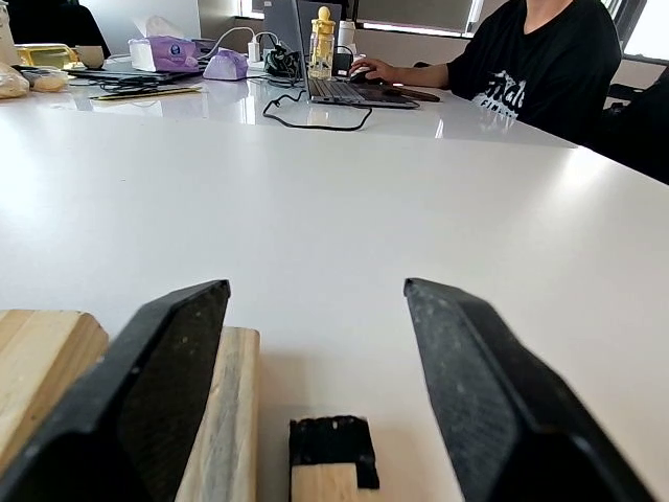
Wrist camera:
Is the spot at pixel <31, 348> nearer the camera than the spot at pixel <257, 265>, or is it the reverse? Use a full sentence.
Of the spot at pixel <257, 265> and the spot at pixel <31, 348>, the one nearer the lens is the spot at pixel <31, 348>.
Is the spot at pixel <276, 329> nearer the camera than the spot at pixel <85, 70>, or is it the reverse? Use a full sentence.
Of the spot at pixel <85, 70> and the spot at pixel <276, 329>, the one nearer the lens is the spot at pixel <276, 329>.
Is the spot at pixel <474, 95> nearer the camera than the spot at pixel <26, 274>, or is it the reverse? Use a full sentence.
Of the spot at pixel <26, 274> and the spot at pixel <474, 95>, the one nearer the lens is the spot at pixel <26, 274>.
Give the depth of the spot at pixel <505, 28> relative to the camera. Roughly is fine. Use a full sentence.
Looking through the camera, the spot at pixel <505, 28> is about 834 millimetres away.
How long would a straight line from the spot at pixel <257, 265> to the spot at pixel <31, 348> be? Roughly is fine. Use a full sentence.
The actual distance between the spot at pixel <257, 265> and the spot at pixel <31, 348> is close to 109 millimetres.
